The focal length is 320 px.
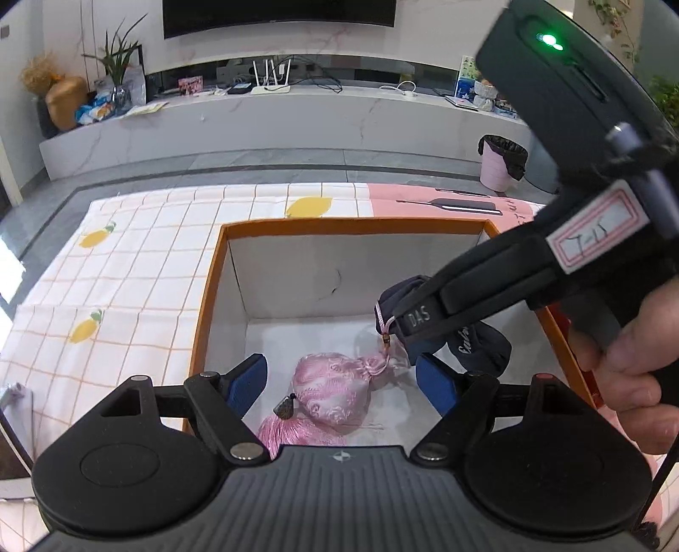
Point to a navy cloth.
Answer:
(479,346)

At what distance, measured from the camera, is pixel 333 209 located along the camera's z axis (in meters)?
0.421

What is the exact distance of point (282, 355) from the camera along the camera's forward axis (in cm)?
26.1

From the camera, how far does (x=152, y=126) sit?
1317 mm

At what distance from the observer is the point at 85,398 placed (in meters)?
0.204

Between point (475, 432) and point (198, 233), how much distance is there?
0.381m

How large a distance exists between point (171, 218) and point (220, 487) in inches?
16.51

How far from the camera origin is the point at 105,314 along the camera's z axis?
0.270 meters

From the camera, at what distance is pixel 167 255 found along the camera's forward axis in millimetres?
338

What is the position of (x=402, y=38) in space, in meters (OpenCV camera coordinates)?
(0.326, -1.286, 1.280)

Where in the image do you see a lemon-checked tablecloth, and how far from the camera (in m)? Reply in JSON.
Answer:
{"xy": [148, 272], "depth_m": 0.317}

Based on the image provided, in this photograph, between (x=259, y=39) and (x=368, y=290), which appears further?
(x=259, y=39)

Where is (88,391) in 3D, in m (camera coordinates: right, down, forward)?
(-0.231, 0.100, 0.210)

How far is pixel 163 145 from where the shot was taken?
1407 millimetres

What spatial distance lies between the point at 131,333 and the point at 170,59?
1794 millimetres

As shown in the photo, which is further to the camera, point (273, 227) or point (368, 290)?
point (368, 290)

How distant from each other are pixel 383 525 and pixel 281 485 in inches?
0.79

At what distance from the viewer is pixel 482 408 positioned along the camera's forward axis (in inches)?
2.96

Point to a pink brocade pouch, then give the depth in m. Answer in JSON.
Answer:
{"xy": [335, 388], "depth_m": 0.210}

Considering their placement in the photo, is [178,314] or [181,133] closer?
[178,314]

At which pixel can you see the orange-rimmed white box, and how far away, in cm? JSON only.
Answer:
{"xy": [352, 225], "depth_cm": 22.9}
